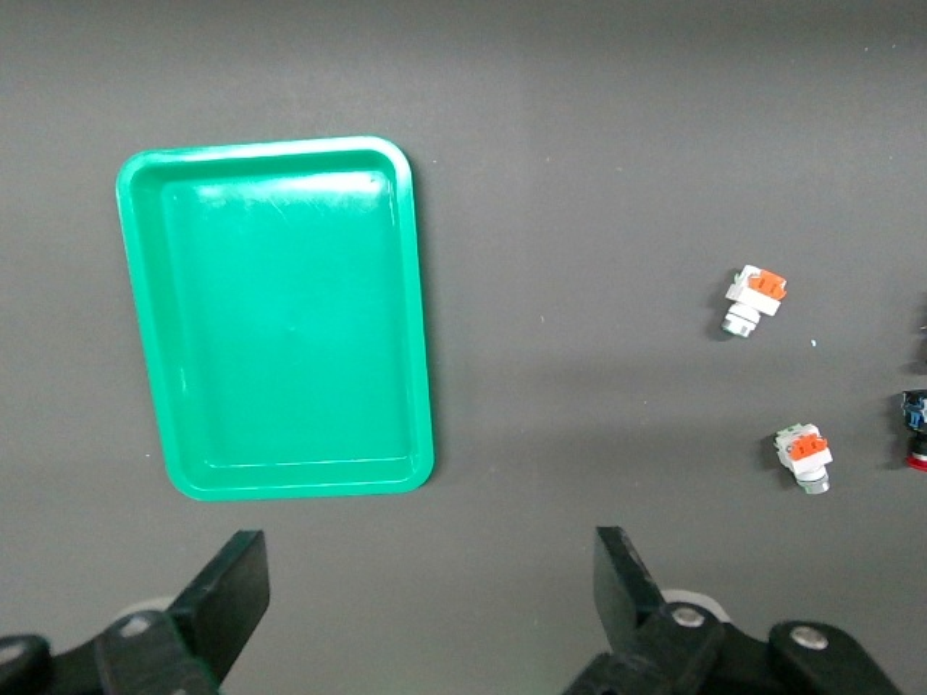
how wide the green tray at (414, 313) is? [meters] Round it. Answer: 0.26 m.
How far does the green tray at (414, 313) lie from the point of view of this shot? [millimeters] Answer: 509 mm.
